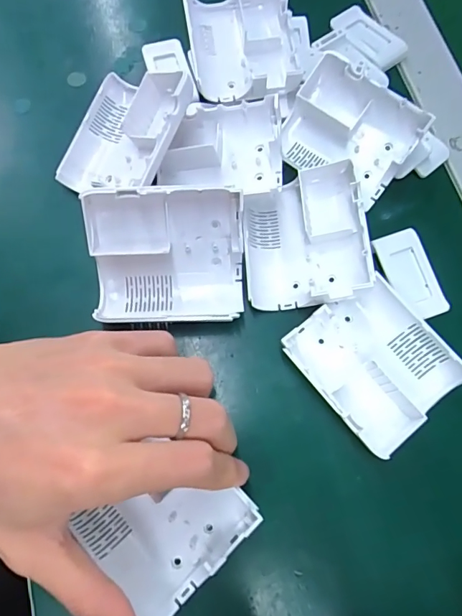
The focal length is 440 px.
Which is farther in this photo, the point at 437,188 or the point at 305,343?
the point at 437,188

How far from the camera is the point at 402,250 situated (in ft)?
0.87

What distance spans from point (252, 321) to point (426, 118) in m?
0.16

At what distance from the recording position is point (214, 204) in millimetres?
226

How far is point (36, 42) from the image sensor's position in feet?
1.04

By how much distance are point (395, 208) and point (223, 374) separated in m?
0.15

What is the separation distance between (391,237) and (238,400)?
13.5cm

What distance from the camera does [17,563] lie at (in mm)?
173

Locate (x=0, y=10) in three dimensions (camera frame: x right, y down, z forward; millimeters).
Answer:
(-170, -219, 322)

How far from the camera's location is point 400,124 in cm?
27.1

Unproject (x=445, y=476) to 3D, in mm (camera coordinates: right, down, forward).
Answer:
(116, 91, 237)

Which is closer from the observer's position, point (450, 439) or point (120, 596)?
point (120, 596)

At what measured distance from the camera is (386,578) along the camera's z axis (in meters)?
0.22

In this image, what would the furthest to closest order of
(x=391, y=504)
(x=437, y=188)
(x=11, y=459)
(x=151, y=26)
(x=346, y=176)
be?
(x=151, y=26) → (x=437, y=188) → (x=346, y=176) → (x=391, y=504) → (x=11, y=459)

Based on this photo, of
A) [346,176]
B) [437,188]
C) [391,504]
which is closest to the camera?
[391,504]

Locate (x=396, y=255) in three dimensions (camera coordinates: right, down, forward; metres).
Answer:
(0.100, -0.031, 0.264)

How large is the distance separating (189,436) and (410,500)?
135mm

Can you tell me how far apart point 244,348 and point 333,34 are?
0.24 m

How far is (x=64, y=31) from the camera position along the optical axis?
32.0cm

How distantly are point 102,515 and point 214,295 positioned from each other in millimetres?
123

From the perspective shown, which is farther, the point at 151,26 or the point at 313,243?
the point at 151,26

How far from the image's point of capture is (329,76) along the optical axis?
10.95 inches

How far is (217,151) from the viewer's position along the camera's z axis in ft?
0.86
